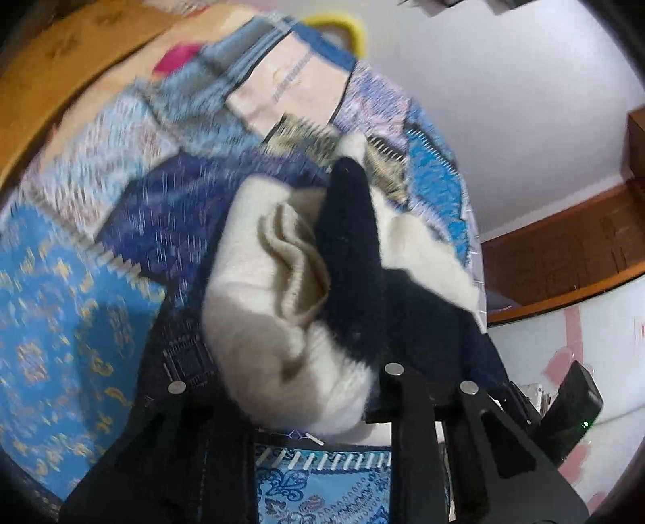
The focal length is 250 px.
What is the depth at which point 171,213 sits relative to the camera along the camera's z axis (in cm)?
16.3

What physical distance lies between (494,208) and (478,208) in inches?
6.05

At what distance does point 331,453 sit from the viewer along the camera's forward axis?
0.434ft

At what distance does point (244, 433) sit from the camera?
52 mm

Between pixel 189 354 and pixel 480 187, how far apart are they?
82.65 inches

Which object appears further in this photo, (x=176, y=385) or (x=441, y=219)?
(x=441, y=219)

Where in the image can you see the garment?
(281, 282)

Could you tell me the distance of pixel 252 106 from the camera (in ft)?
0.958

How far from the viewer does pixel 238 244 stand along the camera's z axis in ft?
0.446

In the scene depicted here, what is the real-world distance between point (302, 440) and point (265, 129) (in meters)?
0.367

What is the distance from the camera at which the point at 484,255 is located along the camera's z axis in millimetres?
2007

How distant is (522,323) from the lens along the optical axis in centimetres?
104.7

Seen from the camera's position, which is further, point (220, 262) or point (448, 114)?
point (448, 114)

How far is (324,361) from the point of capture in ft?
0.274

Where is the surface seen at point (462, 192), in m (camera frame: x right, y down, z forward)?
(0.369, -0.180, 0.564)

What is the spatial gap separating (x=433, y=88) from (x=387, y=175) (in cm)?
117.5

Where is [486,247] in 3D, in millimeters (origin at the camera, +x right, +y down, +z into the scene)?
(1578, -121, 2018)

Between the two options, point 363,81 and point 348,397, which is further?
point 363,81
